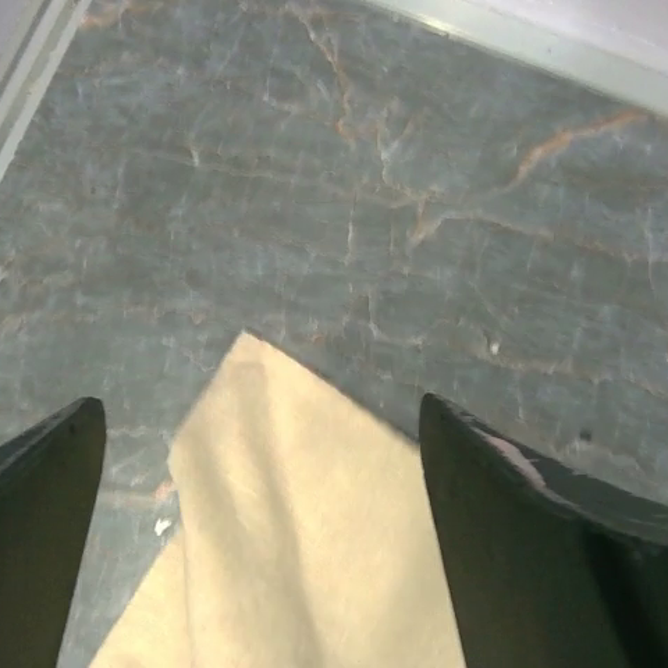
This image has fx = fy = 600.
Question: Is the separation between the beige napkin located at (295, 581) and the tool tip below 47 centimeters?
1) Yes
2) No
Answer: 1

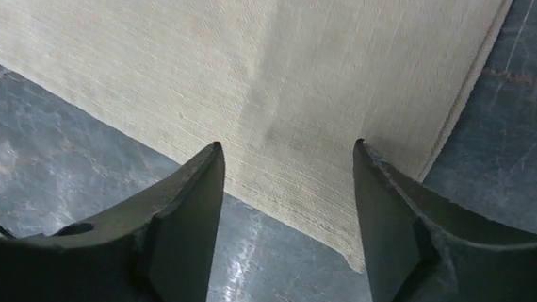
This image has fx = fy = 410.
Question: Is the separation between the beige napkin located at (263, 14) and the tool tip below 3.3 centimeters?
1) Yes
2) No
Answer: 2

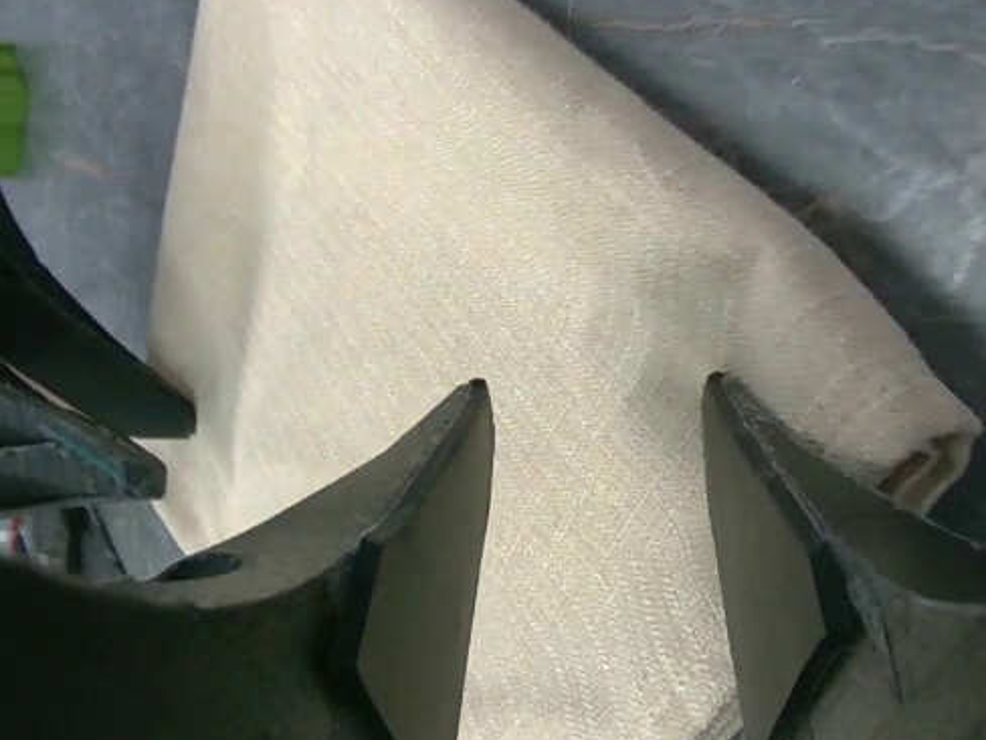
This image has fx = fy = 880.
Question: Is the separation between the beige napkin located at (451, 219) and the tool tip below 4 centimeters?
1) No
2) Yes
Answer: 1

